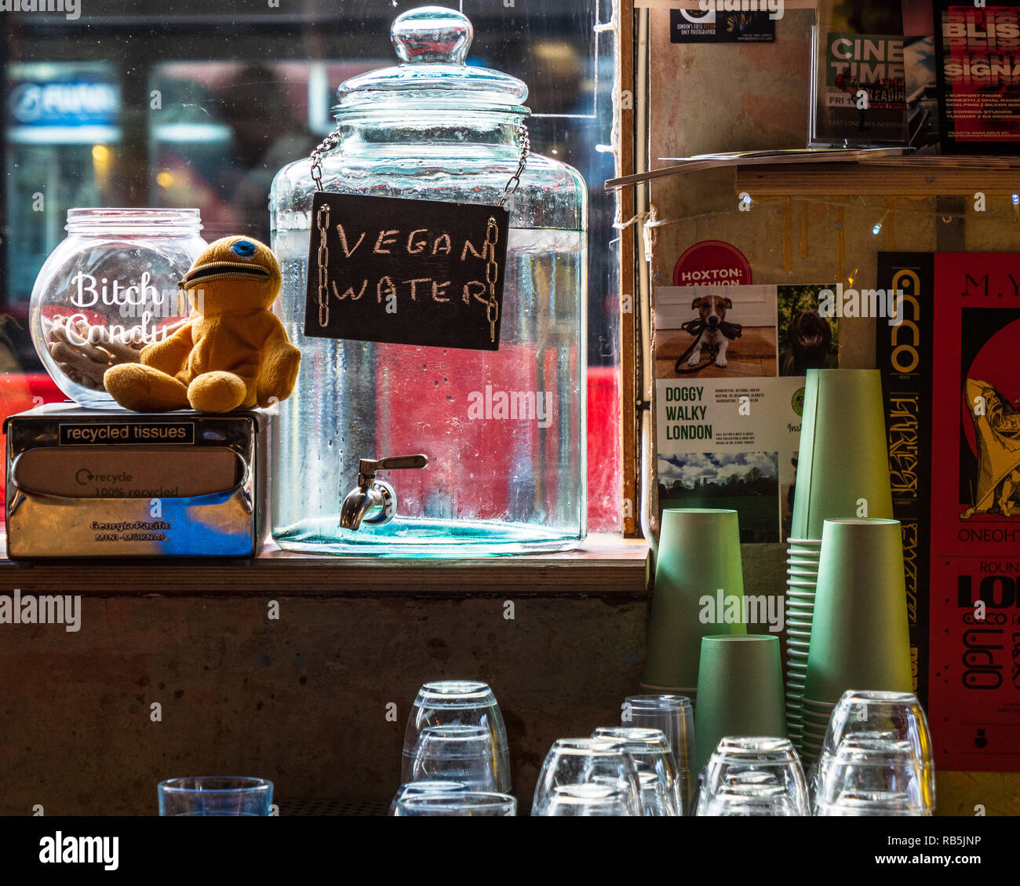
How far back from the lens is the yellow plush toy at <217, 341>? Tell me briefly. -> I'd say 1.45m.
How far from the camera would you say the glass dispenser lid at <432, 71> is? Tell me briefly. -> That's 1.48m.
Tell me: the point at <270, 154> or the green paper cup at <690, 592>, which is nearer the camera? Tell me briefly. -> The nearer one is the green paper cup at <690, 592>.
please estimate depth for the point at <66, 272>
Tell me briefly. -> It's roughly 1.52m from the lens.
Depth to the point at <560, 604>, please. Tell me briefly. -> Around 1.46m.
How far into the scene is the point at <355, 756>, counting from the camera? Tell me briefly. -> It's 1.46m away.
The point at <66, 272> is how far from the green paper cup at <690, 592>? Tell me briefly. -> It's about 0.55m.
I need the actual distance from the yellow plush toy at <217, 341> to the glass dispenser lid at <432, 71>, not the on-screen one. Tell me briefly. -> Close to 0.27m.
